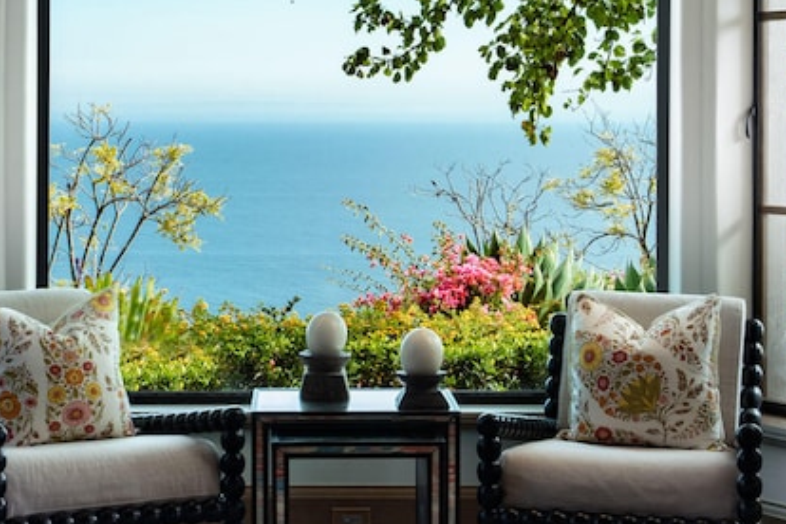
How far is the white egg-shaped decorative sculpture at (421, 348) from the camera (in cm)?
487.1
